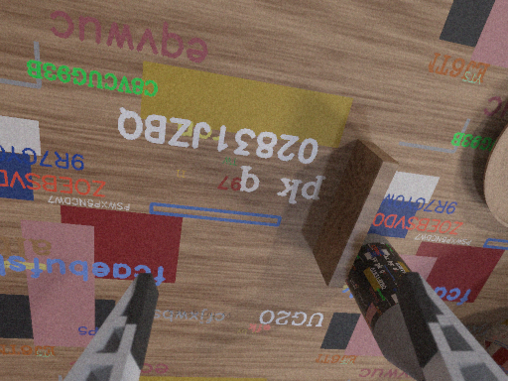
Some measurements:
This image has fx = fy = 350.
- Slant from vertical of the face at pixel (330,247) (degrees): 0°
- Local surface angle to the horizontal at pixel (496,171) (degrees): 17°
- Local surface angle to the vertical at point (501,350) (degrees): 32°
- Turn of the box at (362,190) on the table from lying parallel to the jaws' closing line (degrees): 76°
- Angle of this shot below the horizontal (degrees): 62°
